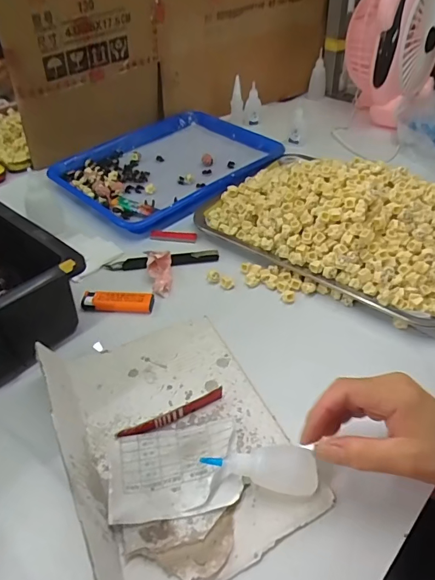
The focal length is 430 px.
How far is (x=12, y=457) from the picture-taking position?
1.186 feet

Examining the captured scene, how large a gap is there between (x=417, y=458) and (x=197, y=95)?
80.3 cm

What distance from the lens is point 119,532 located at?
31.4 centimetres

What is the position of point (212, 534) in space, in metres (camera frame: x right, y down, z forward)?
(-0.004, 0.178, 0.313)

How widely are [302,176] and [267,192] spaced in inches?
1.92

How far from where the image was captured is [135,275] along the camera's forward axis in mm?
531

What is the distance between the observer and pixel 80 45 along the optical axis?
658 mm

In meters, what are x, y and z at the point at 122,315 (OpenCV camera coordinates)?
(-0.108, 0.029, 0.490)

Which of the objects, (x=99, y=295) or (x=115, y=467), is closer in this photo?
(x=115, y=467)

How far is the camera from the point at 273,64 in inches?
36.26

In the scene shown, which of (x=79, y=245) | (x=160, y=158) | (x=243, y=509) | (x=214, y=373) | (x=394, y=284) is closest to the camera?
(x=243, y=509)

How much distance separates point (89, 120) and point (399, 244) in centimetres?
56.3

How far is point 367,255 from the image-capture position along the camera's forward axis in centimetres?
48.4

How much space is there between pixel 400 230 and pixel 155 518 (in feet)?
1.26

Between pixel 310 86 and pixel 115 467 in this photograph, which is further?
pixel 310 86

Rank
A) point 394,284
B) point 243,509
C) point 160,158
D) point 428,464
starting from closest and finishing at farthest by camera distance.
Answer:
point 428,464, point 243,509, point 394,284, point 160,158

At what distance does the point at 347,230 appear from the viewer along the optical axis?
49.0 cm

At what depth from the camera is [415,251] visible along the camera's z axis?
0.48 meters

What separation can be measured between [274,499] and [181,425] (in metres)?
0.10

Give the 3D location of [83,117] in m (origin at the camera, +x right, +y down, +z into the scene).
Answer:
(-0.232, -0.298, 0.739)

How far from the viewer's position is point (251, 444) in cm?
36.7

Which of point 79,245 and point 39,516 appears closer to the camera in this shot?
point 39,516

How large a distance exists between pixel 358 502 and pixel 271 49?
87.4 cm
